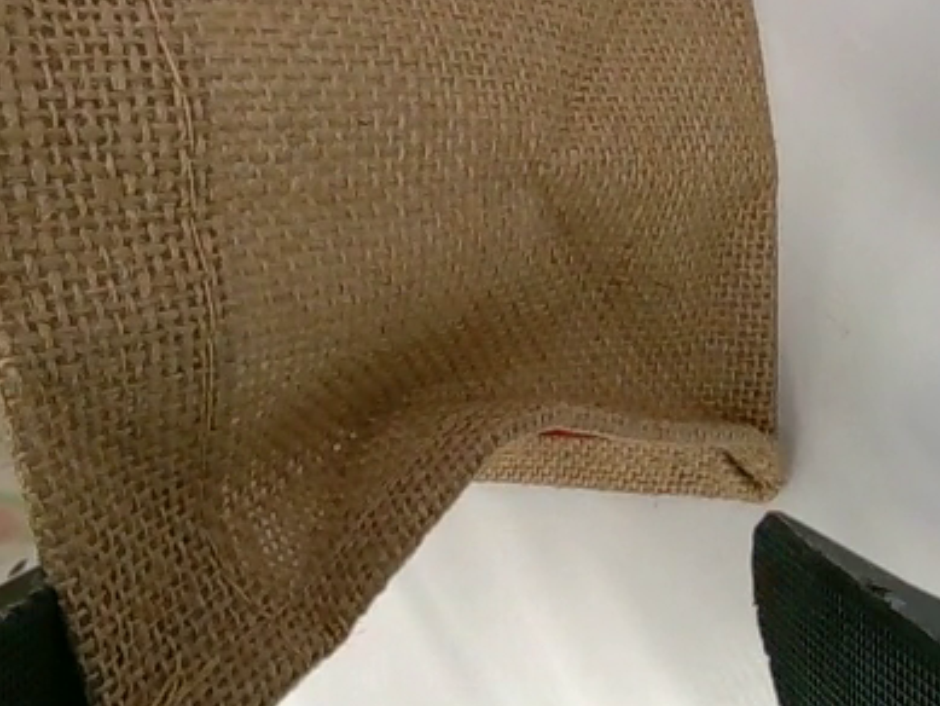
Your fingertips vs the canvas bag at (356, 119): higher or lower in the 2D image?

lower

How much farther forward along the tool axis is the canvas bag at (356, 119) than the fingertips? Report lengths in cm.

2.7cm

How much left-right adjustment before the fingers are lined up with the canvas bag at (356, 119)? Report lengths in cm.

1.3cm to the left

